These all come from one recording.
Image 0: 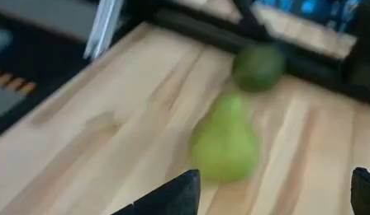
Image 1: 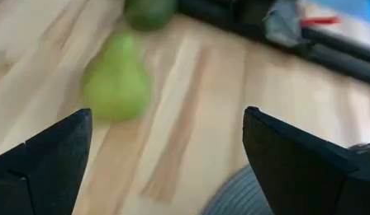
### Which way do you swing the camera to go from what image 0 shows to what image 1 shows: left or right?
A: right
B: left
A

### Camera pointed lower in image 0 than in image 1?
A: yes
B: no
B

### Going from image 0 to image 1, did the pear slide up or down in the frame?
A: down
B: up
B

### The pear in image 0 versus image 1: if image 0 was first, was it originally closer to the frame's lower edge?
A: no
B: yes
B

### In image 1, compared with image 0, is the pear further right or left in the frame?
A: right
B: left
B

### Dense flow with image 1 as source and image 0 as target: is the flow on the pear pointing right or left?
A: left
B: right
B

